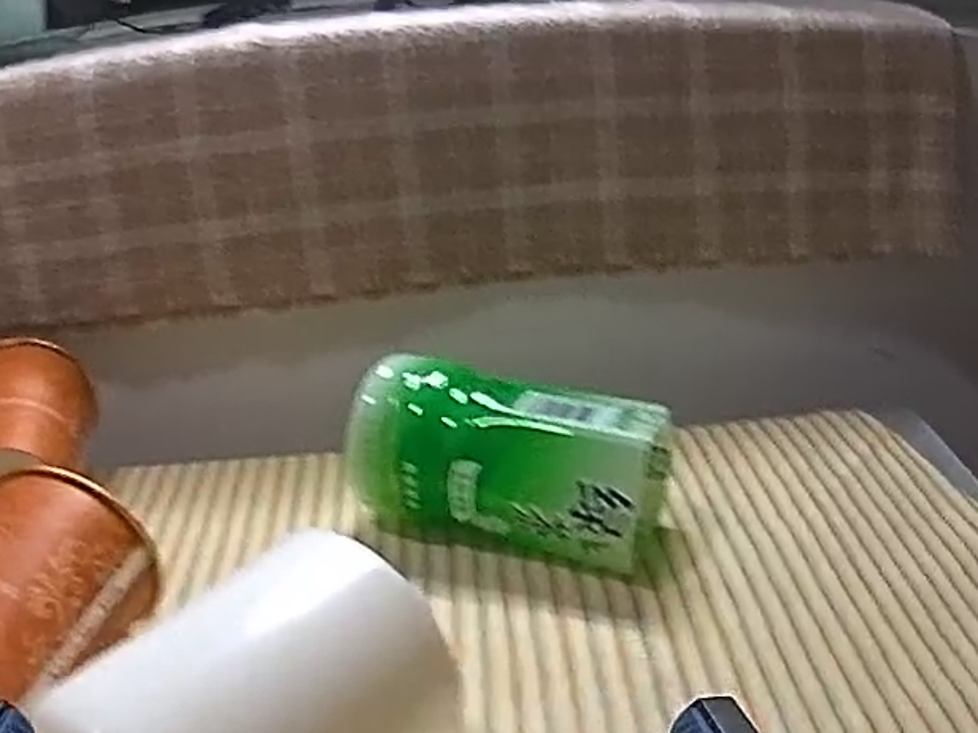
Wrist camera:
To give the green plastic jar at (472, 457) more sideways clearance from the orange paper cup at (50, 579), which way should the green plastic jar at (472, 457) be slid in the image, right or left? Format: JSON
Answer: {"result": "right"}
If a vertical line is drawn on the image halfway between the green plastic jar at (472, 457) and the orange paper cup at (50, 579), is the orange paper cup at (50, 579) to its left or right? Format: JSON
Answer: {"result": "left"}
